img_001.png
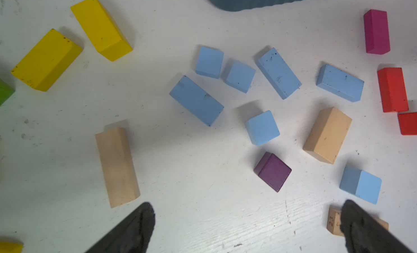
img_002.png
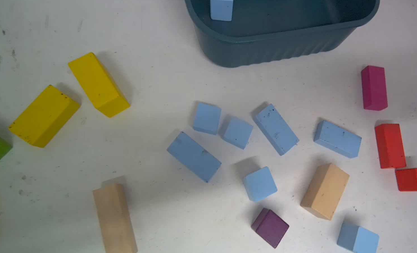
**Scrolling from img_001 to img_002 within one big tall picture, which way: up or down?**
up

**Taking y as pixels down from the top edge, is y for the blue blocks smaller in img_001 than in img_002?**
yes

